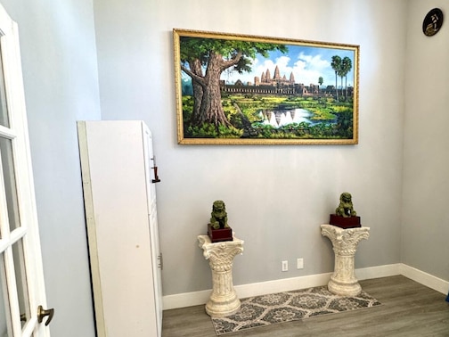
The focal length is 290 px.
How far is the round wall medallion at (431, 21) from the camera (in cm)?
296.7
